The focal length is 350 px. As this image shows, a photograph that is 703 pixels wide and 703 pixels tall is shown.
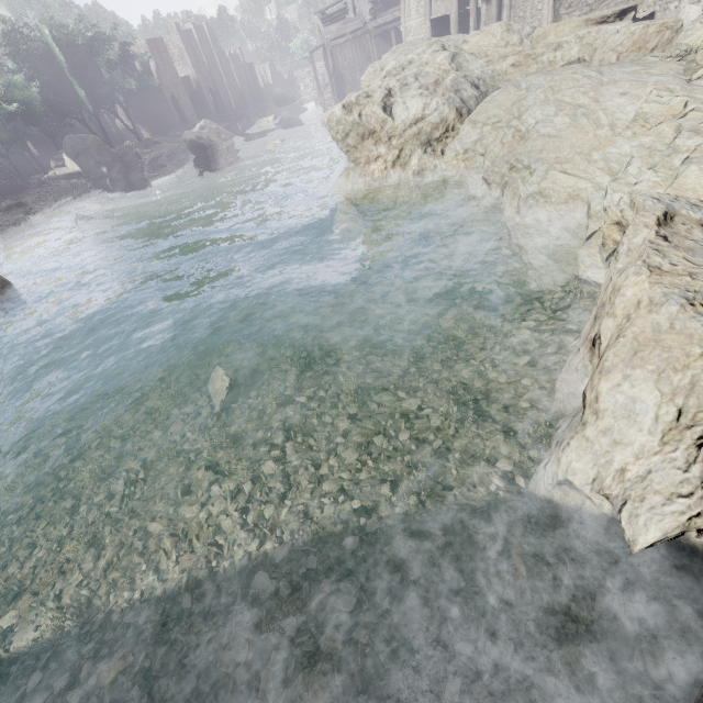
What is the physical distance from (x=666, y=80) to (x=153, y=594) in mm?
10124

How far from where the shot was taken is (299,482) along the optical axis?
4.06 meters

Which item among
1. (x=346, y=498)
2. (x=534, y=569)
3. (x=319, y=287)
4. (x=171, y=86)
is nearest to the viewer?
(x=534, y=569)

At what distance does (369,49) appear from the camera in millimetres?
42188

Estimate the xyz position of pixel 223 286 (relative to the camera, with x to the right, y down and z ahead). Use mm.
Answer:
(-3612, -1845, 9922)

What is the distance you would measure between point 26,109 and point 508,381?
1741 inches

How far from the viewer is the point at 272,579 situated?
3.31m

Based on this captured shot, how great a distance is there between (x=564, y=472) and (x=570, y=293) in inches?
119

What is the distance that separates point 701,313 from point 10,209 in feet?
104

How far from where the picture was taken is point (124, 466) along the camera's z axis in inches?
197

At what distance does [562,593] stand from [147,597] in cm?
376

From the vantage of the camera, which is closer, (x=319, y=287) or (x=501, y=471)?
(x=501, y=471)

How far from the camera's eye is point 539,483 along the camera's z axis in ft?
10.3

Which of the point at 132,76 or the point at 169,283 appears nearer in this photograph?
the point at 169,283

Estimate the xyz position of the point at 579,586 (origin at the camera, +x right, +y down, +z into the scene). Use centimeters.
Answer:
(168, 173, 260)

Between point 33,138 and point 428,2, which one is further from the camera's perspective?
point 33,138

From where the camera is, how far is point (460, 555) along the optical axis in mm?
3012

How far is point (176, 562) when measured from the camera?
12.1 feet

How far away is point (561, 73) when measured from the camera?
7.58 meters

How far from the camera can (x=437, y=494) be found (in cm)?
349

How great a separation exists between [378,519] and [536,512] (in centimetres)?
143

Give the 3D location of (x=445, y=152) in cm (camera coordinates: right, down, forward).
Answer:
(240, -510, 898)

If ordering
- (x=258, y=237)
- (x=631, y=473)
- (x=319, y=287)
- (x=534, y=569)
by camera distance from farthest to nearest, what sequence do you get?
(x=258, y=237)
(x=319, y=287)
(x=534, y=569)
(x=631, y=473)
